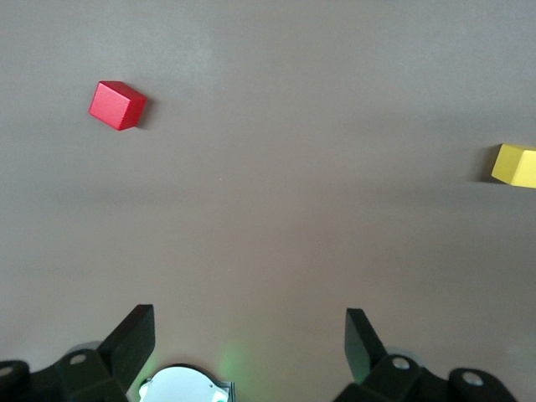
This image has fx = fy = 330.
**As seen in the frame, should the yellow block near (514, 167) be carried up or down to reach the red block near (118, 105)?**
Up

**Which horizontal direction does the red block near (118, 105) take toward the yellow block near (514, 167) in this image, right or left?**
Right

